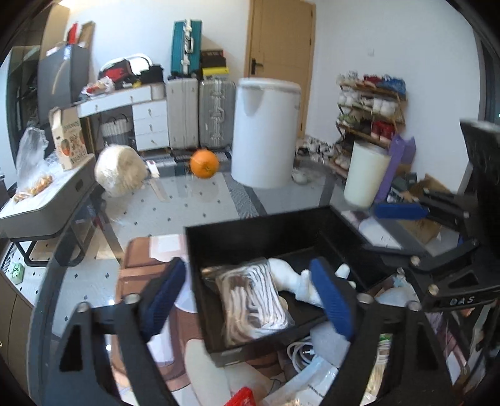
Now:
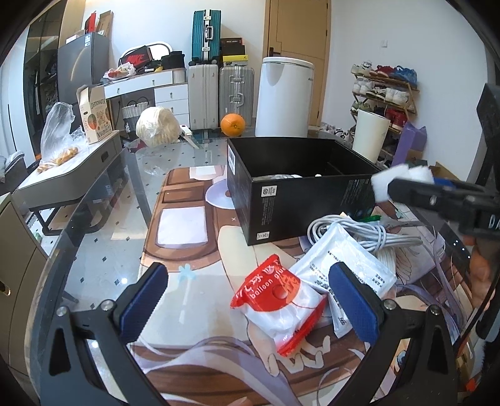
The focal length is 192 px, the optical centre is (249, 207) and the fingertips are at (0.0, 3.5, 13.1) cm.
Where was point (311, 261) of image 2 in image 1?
[288, 394]
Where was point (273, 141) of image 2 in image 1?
[246, 221]
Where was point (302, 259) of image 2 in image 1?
[279, 389]
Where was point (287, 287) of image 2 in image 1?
out of view
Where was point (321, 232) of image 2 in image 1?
[302, 357]
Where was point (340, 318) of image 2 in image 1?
out of view
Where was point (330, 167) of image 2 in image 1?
[322, 238]
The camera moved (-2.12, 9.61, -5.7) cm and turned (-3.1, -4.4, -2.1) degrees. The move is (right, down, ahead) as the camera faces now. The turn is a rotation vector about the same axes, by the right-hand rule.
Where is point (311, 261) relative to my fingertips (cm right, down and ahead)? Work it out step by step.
Match in image 1: (288, 394)
Lens distortion: too large to triangulate
Depth ≈ 15.5 cm
Right of the camera ≈ 5.3 cm
Down from the camera ≈ 4.6 cm
Offset = (right, down, depth) - fingertips = (5.3, 4.6, 15.5) - (0.0, 3.5, 13.1) = (5.3, 1.1, 2.4) cm
Would the fingertips close on that exact spot? no
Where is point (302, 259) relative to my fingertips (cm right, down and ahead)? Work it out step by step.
Match in image 1: (279, 389)
Lens distortion: too large to triangulate
Depth ≈ 16.0 cm
Right of the camera ≈ 4.7 cm
Down from the camera ≈ 4.5 cm
Offset = (right, down, depth) - fingertips = (4.7, 4.5, 16.0) - (0.0, 3.5, 13.1) = (4.7, 1.0, 2.9) cm
Would the fingertips close on that exact spot? no
